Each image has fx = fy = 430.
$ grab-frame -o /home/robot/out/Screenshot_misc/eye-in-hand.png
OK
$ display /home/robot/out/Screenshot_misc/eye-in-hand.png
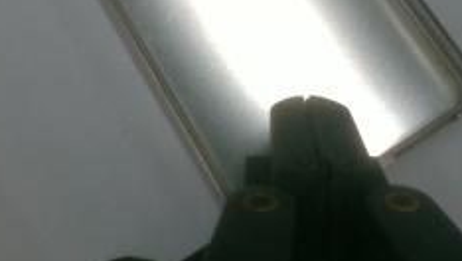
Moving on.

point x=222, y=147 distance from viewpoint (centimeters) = 12.7
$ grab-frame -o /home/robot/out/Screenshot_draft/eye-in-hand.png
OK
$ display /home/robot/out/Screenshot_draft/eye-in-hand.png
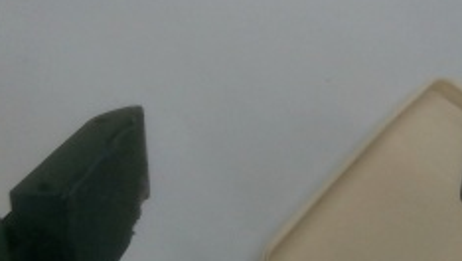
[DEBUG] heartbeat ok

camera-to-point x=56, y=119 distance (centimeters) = 23.4
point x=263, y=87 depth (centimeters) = 25.1
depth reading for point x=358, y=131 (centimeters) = 23.6
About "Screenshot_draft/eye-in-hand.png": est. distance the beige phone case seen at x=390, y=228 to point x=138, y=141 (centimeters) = 15.4
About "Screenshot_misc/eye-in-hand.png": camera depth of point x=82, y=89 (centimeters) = 13.2
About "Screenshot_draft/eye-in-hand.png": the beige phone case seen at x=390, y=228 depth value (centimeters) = 20.3
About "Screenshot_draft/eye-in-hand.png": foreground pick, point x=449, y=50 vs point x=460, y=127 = point x=460, y=127
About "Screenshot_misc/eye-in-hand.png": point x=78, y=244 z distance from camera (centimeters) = 12.6
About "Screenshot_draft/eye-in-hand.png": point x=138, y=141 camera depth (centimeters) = 9.1
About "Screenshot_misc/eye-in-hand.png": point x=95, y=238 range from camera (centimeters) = 12.6
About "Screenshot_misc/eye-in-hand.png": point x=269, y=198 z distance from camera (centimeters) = 7.1
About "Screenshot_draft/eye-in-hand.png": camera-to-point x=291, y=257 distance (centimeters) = 19.5
